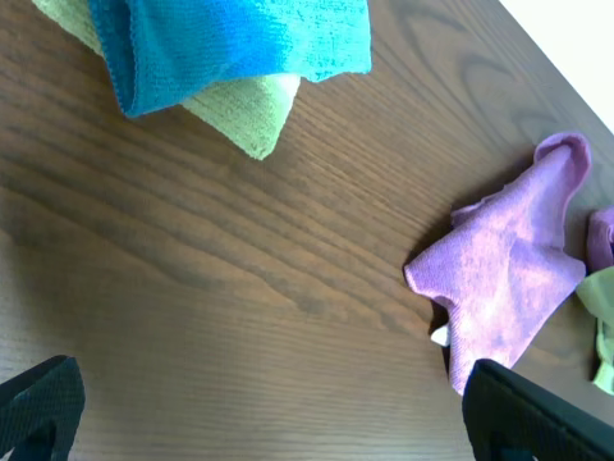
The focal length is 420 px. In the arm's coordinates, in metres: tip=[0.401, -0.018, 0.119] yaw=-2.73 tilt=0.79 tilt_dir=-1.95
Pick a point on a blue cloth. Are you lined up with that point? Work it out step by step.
Blue cloth: pixel (182, 45)
Where the gripper would land if lowered vertically: (109, 314)
Gap right in the image ≈ 0.007 m
Gap up in the image ≈ 0.109 m
Image right, in the arm's axes = (cos(yaw), sin(yaw)) = (cos(-2.73), sin(-2.73)) = (-0.916, -0.400)
Image up, in the arm's axes = (-sin(yaw), cos(yaw)) = (0.400, -0.916)
Move = gap right * image right + gap up * image up = 0.007 * (-0.916, -0.400) + 0.109 * (0.400, -0.916) = (0.037, -0.103) m
Goal = tip + move = (0.401, -0.018) + (0.037, -0.103) = (0.438, -0.121) m
Length of the move = sqrt(0.037^2 + (-0.103)^2) = 0.109 m
Lined up (within 0.02 m)? 0.109 >= 0.02, so no
